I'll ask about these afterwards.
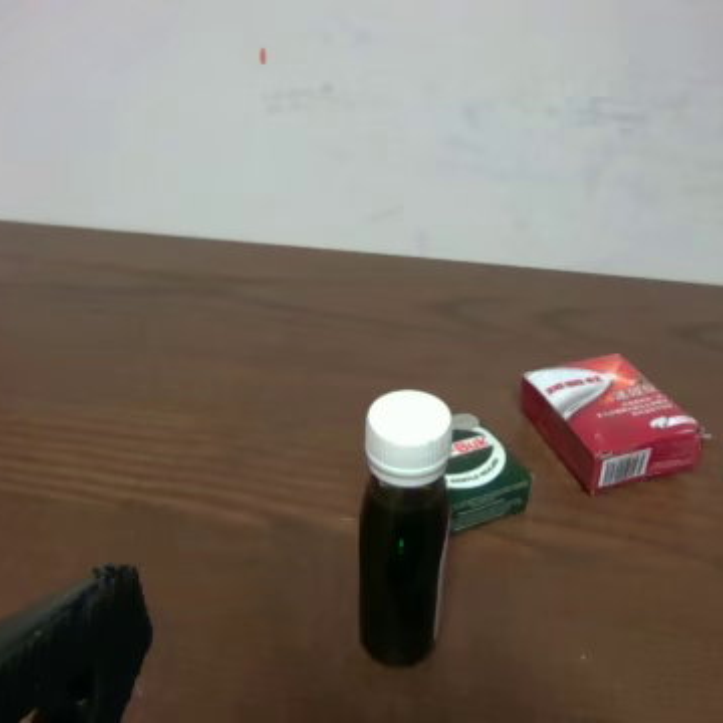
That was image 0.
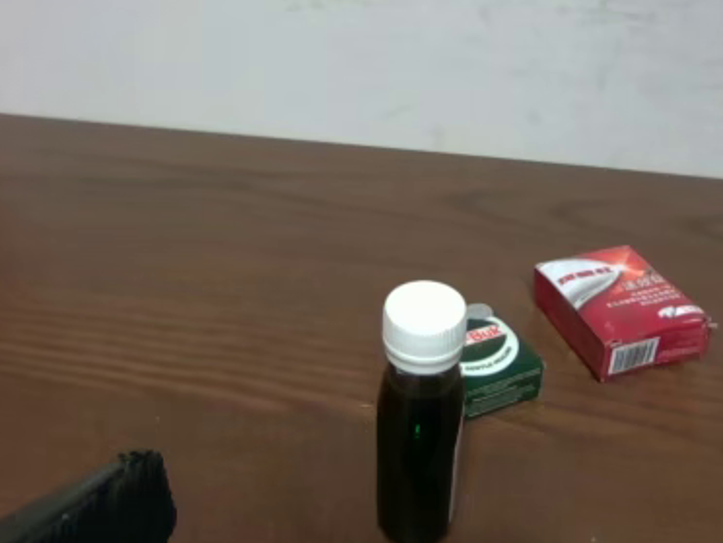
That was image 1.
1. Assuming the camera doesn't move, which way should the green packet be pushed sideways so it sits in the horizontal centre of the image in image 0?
left
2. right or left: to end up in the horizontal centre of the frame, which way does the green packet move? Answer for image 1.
left
